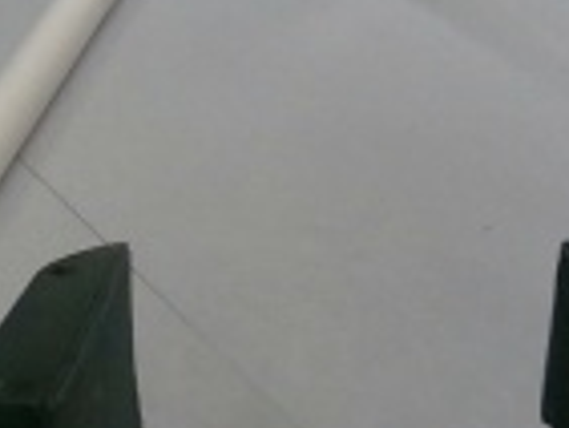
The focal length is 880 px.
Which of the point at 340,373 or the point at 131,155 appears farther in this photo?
the point at 131,155

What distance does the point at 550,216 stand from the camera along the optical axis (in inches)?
7.36

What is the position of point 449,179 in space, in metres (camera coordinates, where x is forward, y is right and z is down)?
(0.192, 0.036, -0.007)

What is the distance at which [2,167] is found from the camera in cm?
18.4

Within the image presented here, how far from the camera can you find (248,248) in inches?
7.07

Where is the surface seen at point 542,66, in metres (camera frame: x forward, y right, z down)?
(0.215, 0.062, -0.035)

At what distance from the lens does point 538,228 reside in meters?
0.185

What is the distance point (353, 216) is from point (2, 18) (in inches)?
4.08

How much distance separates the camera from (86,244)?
179 millimetres

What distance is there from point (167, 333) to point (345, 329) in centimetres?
3.4

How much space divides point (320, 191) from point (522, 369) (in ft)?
0.183

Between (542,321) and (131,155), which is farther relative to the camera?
(131,155)

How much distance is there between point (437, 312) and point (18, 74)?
10.3cm

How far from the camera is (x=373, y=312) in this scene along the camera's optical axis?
0.171 m

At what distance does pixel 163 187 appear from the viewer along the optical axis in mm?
188

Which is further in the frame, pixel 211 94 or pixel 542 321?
pixel 211 94

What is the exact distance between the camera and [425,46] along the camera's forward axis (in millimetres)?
217

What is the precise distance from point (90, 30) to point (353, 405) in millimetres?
110

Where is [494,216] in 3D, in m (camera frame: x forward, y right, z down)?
(0.187, 0.044, 0.001)

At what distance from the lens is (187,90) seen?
0.206 metres

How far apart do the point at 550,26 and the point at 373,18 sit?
44mm
